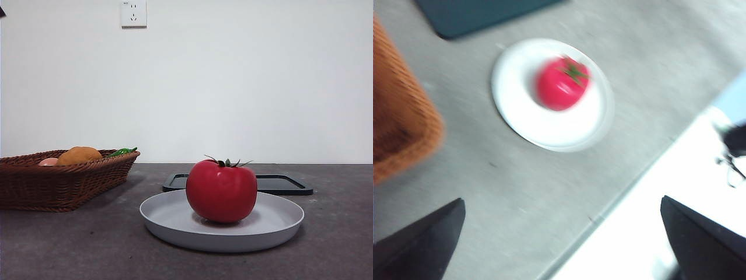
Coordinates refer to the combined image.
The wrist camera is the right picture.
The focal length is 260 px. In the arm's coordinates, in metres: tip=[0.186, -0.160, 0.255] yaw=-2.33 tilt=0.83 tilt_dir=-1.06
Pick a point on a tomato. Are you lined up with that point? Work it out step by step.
Tomato: at (560, 87)
Going straight down, the gripper lands at: (507, 240)
Gap right in the picture ≈ 0.050 m
Gap up in the picture ≈ 0.195 m
Picture right, in the arm's axes = (cos(yaw), sin(yaw)) = (cos(-2.33), sin(-2.33)) = (-0.688, -0.725)
Picture up, in the arm's axes = (-sin(yaw), cos(yaw)) = (0.725, -0.688)
Move = gap right * picture right + gap up * picture up = 0.050 * (-0.688, -0.725) + 0.195 * (0.725, -0.688) = (0.107, -0.170) m
New position = tip + move = (0.186, -0.160) + (0.107, -0.170) = (0.293, -0.330) m
Length of the move = sqrt(0.107^2 + (-0.170)^2) = 0.201 m
Lined up (within 0.02 m)? 0.201 >= 0.02, so no
